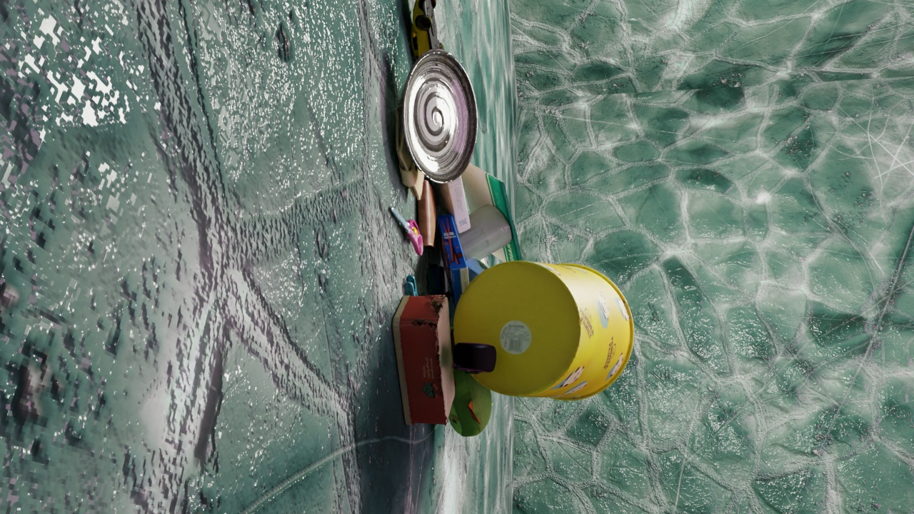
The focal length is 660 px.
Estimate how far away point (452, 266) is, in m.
1.038
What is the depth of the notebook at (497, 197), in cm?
122.0
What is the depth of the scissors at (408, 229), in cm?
88.8
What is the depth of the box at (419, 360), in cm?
89.1
